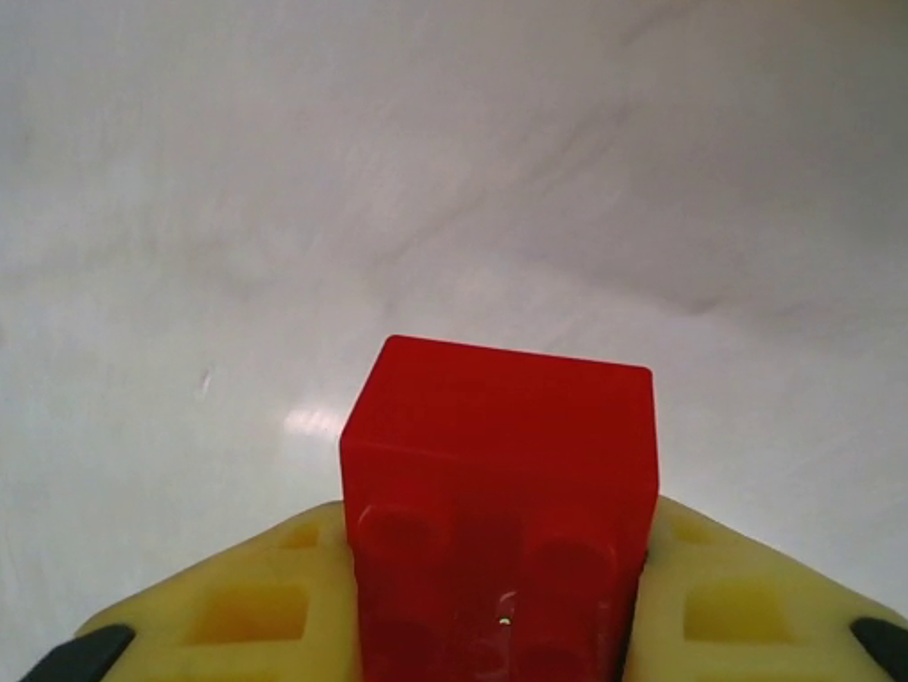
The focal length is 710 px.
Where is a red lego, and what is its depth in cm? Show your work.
Location: (498, 470)
Endpoints: (347, 522), (649, 522)
Apparent span = 649 - 347 = 302 px
Physical span ≈ 3.0 cm
Depth = focal length × physical span / apparent span = 710 × 3.0 / 302 = 7.1 cm
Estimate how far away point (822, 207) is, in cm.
17.4
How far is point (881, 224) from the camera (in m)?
0.170
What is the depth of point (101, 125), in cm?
23.3
